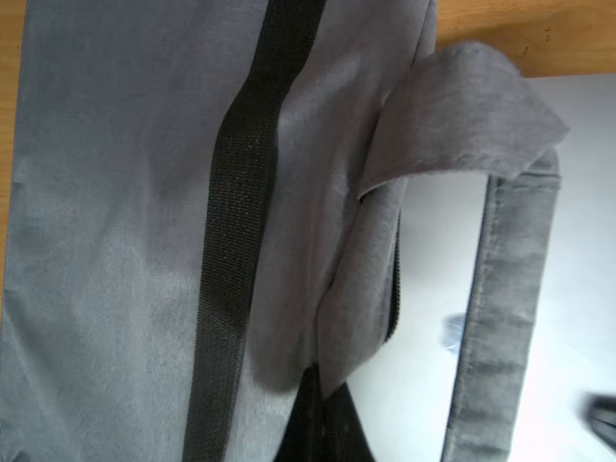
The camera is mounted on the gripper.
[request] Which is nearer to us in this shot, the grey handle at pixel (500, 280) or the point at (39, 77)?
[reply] The grey handle at pixel (500, 280), I think.
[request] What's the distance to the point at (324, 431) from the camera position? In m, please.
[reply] Somewhere near 0.066 meters.
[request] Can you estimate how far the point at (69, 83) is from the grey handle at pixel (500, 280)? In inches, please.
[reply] Close to 12.2 inches.
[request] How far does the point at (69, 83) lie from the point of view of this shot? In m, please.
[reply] The camera is 0.206 meters from the point at (69, 83).
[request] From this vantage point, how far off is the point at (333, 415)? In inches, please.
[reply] Estimated at 2.8 inches.
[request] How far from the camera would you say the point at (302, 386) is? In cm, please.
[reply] Estimated at 8.4 centimeters.
